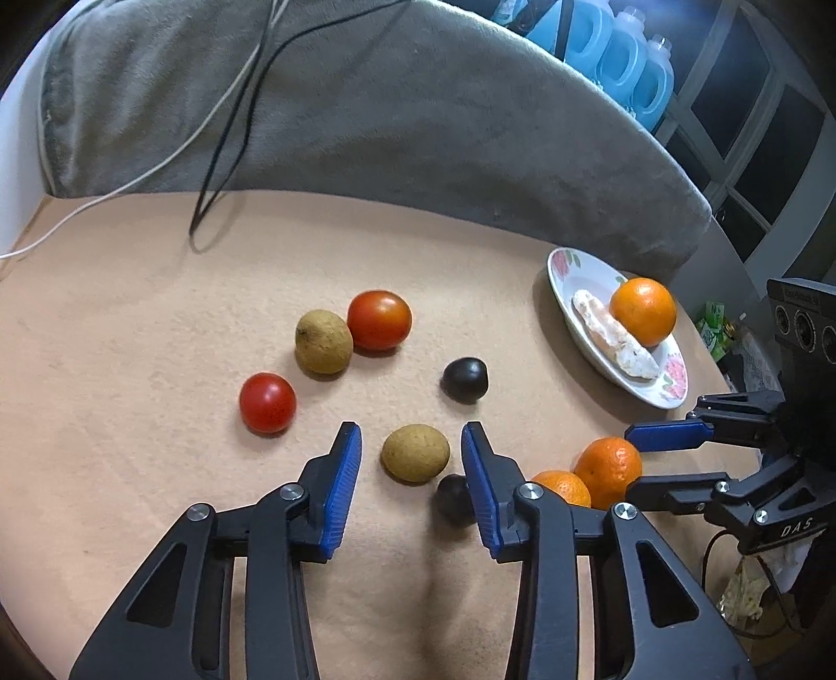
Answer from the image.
Q: If the small fruit at (323, 336) is nudged a bit to the left in the camera view, does the horizontal gap between it and the peeled segment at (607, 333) shrink?
A: no
Q: If a divider is placed between the small fruit at (323, 336) and the peeled segment, on which side of it in the image does the peeled segment end up, right or left?
A: right
Q: Someone directly in front of the camera, looking back at it, wants to face the plate at (573, 270). Should they turn right or left?
A: left
